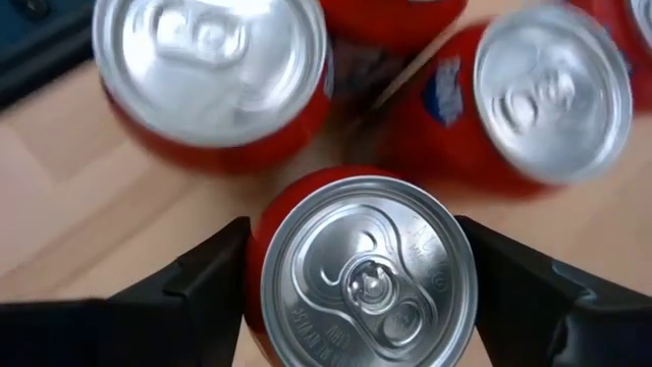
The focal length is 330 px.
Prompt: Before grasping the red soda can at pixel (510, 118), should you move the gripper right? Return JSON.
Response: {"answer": true}

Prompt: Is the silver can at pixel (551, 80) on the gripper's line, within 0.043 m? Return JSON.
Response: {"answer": false}

